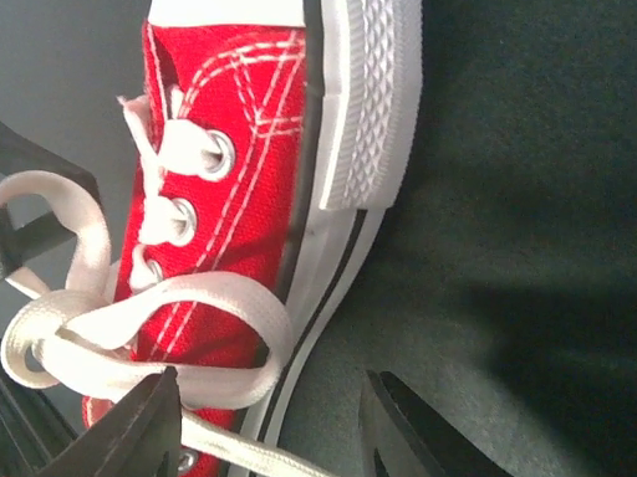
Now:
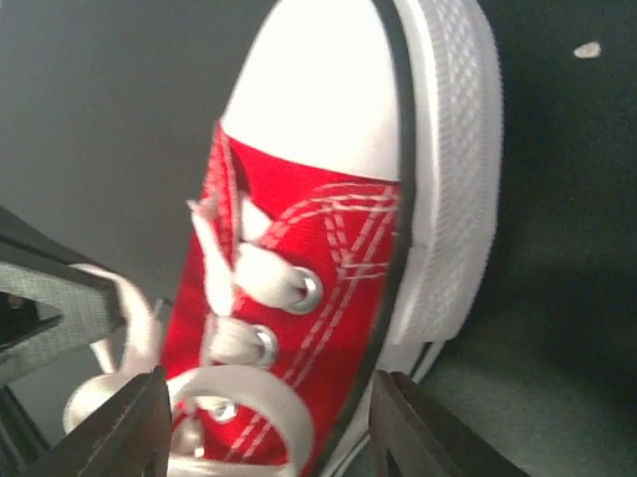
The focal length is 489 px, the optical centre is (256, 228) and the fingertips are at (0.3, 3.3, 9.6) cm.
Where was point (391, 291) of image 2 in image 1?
[310, 148]
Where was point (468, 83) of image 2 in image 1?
out of view
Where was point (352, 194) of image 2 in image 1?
[257, 43]
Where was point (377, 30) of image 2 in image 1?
out of view
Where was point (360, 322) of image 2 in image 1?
[279, 183]
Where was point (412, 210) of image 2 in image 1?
[321, 55]
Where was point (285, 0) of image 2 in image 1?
out of view
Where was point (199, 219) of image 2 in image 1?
[130, 113]
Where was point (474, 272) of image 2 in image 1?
[403, 128]
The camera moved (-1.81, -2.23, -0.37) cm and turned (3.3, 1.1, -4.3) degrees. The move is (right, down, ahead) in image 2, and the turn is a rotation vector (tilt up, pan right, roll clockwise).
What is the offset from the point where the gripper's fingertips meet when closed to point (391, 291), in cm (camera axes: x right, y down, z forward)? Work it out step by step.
In image 1: (310, 148)
Lens distortion: small
With the camera's turn undone = (310, 148) rotated by (-3.3, -1.1, 4.3) degrees = (305, 181)
Shift in y = 181 - 291 = -110 px
Pixels from centre = 181 - 228 = -47 px
Depth = (focal length * move down - pixels from centre * move ahead) / shift = (489 * (-2.23) - (-47) * (-0.37)) / (-110) = (-1090.47 - 17.39) / (-110) = -1107.86 / (-110) = 10.1 cm
Right of the camera = (x - centre x) * depth / focal length = (391 - 256) * 10.1 / 489 = 2.8 cm
Down from the camera = (y - centre y) * depth / focal length = (291 - 228) * 10.1 / 489 = 1.3 cm
Offset = (right, down, depth) - fingertips = (2.8, 1.3, 10.1) - (0.3, 3.3, 9.6) = (2.5, -2.0, 0.5) cm
Would closing now pinch that exact spot? maybe
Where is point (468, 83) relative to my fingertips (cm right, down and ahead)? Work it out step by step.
In image 1: out of view, so can't triangulate
Estimated depth: about 9.5 cm
Right of the camera = (x - centre x) * depth / focal length = (468 - 256) * 9.5 / 489 = 4.1 cm
Down from the camera = (y - centre y) * depth / focal length = (83 - 228) * 9.5 / 489 = -2.8 cm
Offset = (right, down, depth) - fingertips = (4.1, -2.8, 9.5) - (0.3, 3.3, 9.6) = (3.8, -6.1, -0.1) cm
Would closing now pinch that exact spot? no
